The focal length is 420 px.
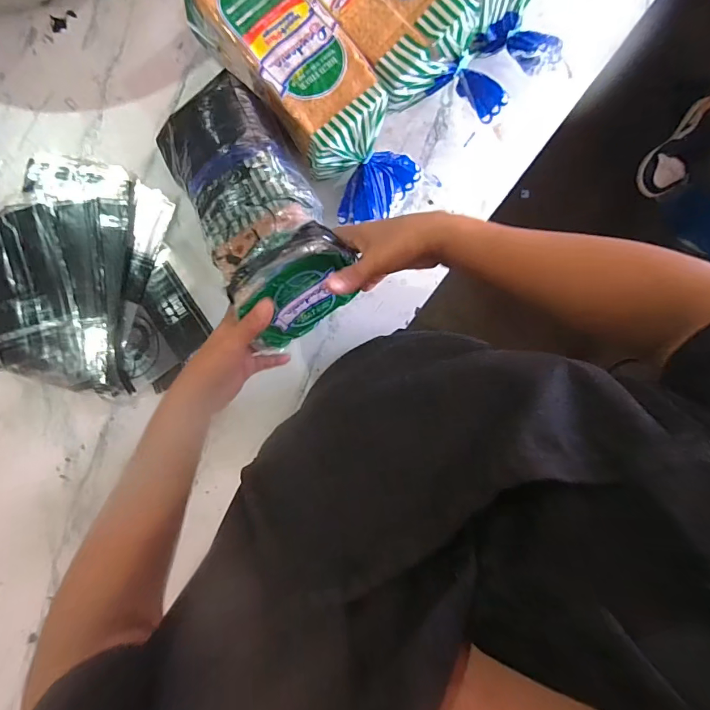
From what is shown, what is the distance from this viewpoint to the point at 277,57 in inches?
17.81

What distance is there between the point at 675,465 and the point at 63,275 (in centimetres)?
64.2

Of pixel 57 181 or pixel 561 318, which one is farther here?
pixel 57 181

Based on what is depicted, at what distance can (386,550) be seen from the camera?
0.20 meters

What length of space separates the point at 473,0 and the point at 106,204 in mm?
526

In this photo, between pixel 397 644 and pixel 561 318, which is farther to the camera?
pixel 561 318

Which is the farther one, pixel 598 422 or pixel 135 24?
pixel 135 24

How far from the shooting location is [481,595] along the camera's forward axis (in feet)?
0.60

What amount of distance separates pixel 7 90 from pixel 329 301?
1.797 ft

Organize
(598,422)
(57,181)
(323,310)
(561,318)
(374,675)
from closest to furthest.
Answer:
(374,675), (598,422), (561,318), (323,310), (57,181)

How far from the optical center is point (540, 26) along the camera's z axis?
0.57 meters

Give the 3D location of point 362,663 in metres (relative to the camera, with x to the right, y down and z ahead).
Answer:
(0.002, 0.118, 0.175)

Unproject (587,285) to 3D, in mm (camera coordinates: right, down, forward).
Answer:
(172, -54, 326)

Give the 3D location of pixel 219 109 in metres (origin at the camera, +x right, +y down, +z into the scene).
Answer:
(-0.159, -0.289, 0.460)

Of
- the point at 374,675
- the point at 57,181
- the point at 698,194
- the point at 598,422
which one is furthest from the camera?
the point at 698,194

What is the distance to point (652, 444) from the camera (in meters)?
0.19

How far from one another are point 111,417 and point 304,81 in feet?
1.64

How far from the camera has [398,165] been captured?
0.54m

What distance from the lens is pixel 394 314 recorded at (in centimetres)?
59.3

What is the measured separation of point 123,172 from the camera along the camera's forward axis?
539 mm

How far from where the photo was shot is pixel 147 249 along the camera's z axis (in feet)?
1.79

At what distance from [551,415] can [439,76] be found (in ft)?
1.50

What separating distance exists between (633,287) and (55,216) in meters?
0.65
